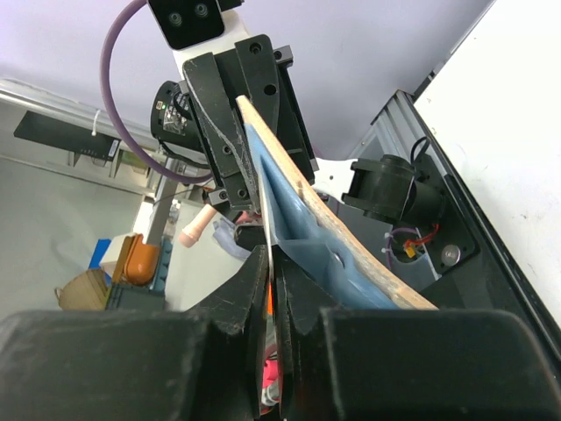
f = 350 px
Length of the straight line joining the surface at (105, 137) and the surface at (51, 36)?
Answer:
Around 0.259 m.
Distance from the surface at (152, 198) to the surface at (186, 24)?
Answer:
Around 2.914 m.
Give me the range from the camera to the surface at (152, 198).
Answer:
Around 2.956 m.
